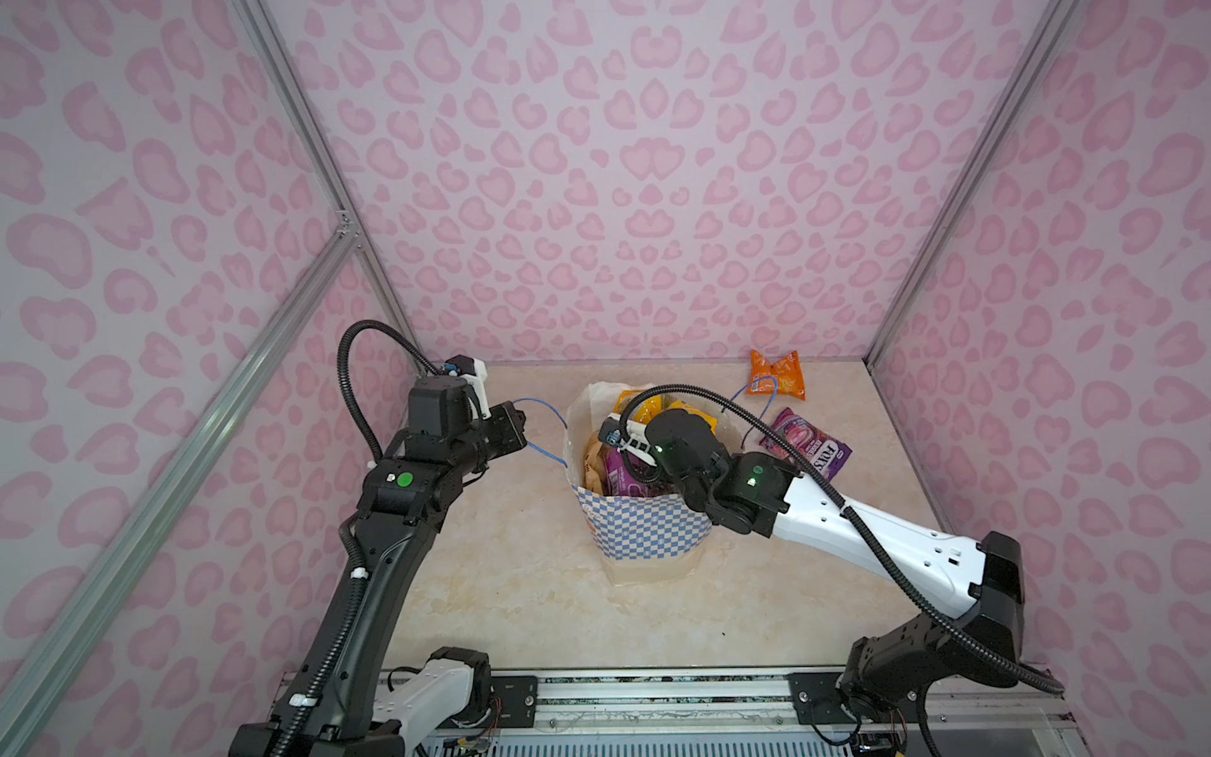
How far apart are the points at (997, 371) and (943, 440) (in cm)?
19.8
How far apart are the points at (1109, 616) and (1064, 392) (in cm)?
33.4
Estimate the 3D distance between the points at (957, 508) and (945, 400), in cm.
23.0
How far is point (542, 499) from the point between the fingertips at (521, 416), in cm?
30.8
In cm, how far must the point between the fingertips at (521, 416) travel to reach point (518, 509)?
31.2
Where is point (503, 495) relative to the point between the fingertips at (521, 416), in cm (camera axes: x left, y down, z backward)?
9.3, 17.3, -25.5
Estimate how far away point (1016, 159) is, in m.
0.82
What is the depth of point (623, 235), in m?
1.00
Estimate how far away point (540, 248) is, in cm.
101.8
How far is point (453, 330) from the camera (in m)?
1.18
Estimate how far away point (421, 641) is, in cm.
80.6
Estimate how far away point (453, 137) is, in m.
0.85
